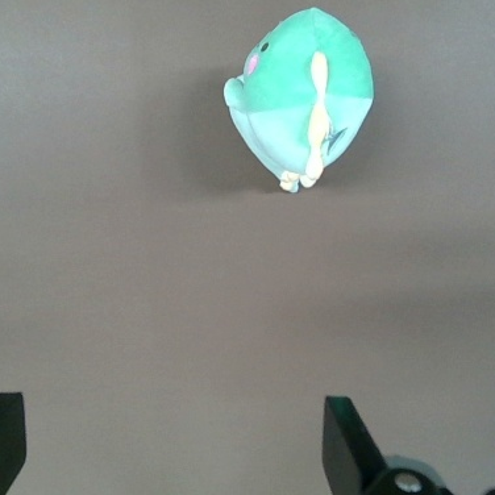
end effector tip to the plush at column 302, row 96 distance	281 mm
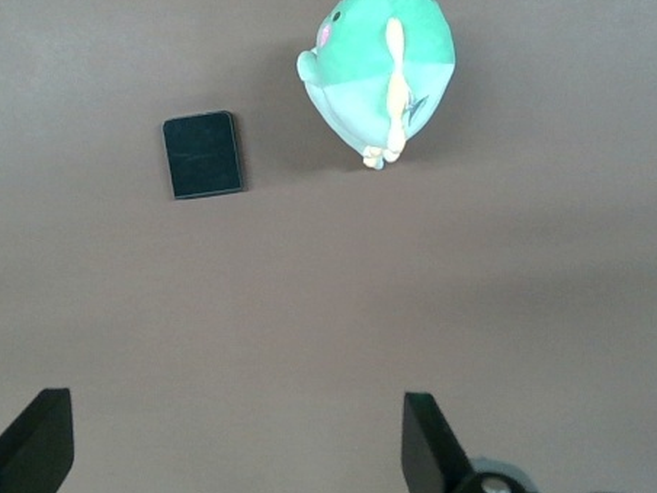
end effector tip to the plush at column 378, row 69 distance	296 mm
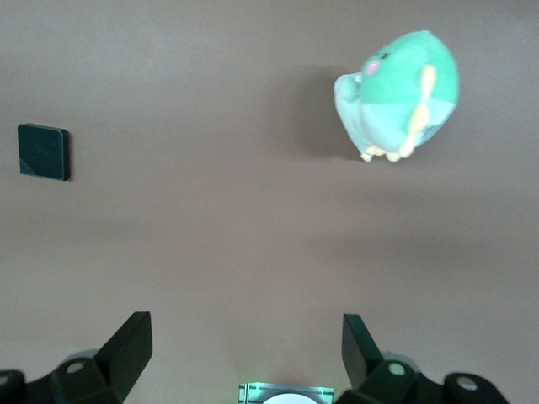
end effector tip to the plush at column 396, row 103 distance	286 mm
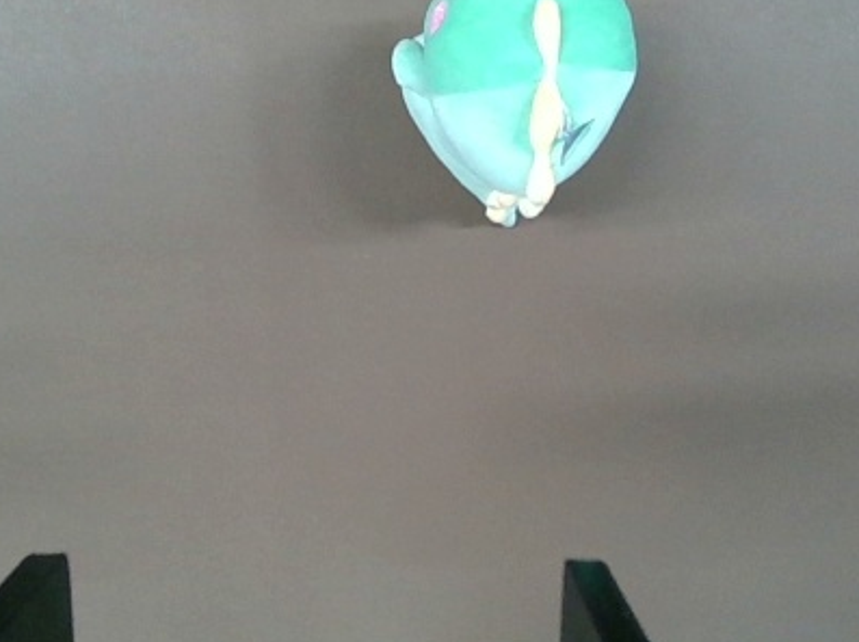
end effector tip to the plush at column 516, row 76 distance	279 mm
